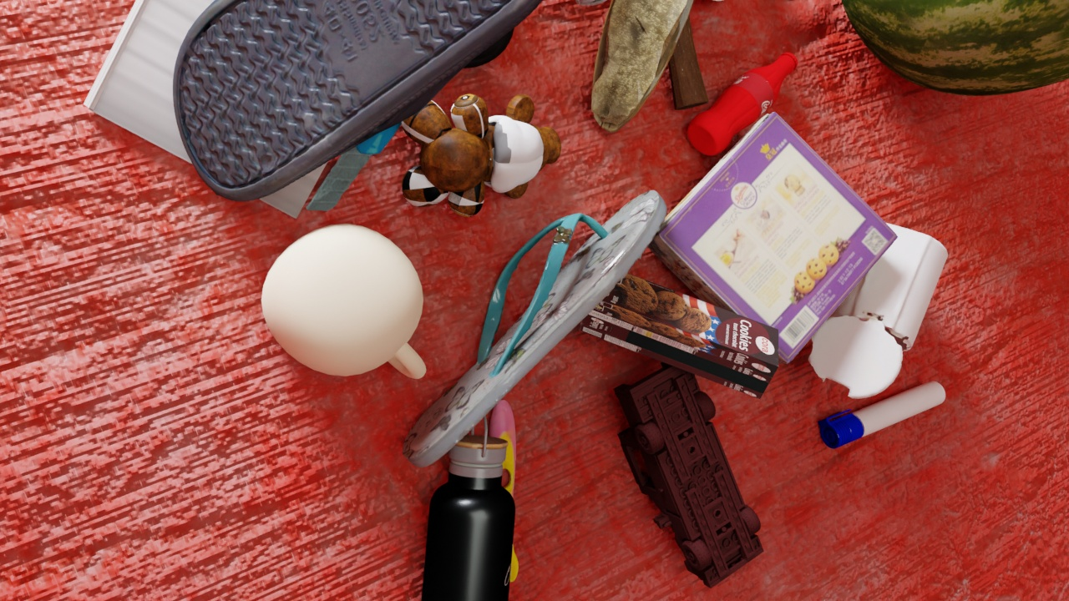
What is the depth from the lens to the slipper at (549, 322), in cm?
53.9
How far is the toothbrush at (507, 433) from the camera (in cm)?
57.6
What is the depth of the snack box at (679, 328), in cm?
57.4
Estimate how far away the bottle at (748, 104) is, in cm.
64.4
